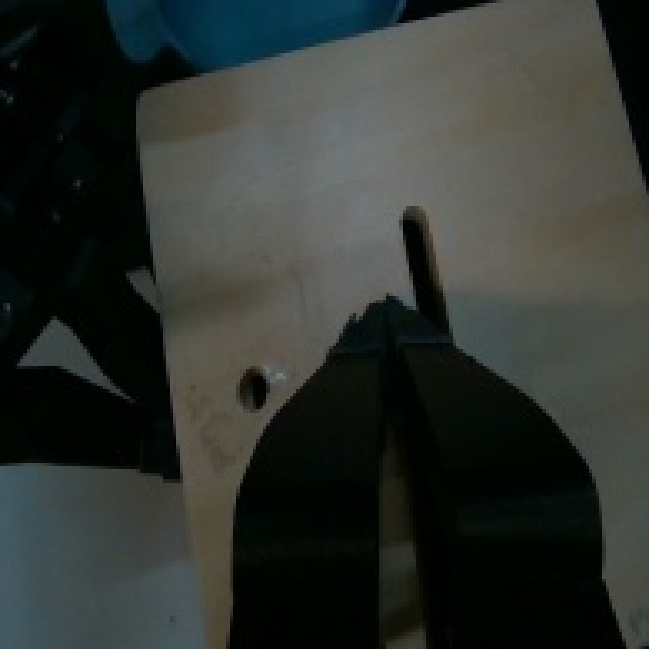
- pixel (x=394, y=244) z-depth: 13.9 centimeters
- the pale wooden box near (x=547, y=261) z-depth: 14.0 centimeters
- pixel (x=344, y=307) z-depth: 13.7 centimeters
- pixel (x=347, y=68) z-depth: 14.3 centimeters
